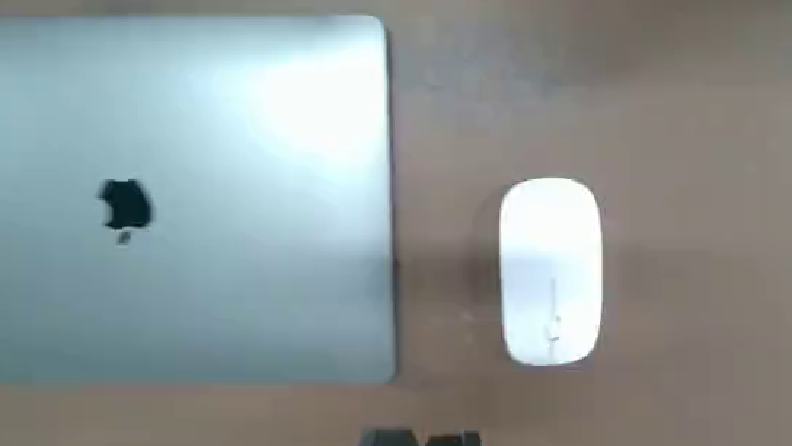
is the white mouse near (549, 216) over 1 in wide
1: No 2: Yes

2

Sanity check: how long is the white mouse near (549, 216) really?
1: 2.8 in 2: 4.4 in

2

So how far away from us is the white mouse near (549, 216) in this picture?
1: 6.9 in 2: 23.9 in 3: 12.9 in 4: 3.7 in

3

